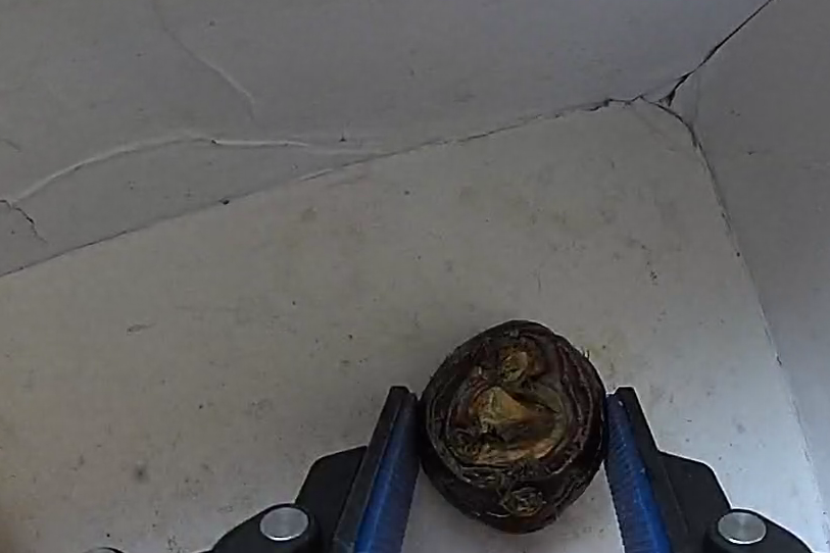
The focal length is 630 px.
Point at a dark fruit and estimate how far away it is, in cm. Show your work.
Location: (517, 403)
Endpoints: (450, 501), (576, 350)
Size in pixels = √((576 - 450)² + (501 - 350)²) = 197 px
True size ≈ 3.7 cm
Distance = focal length × true size / size in pixels = 630 × 3.7 / 197 = 11.8 cm
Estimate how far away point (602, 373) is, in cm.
13.5
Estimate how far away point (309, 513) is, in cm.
7.8
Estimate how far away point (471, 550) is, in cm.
11.9
